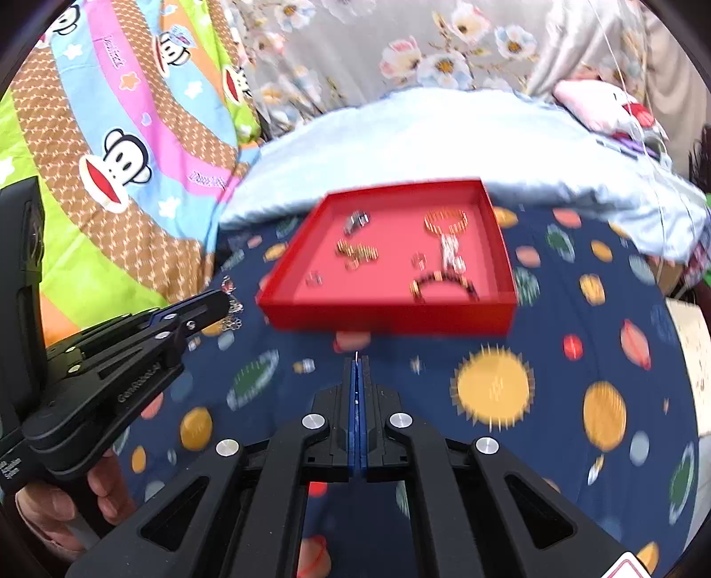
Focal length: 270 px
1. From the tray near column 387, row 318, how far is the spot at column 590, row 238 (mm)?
314 mm
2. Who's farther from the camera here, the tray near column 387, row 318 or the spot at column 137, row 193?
The spot at column 137, row 193
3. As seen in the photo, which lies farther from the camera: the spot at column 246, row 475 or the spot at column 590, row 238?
The spot at column 590, row 238
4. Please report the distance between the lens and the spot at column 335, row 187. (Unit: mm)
447 mm
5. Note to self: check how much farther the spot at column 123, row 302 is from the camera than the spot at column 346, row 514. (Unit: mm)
194 mm
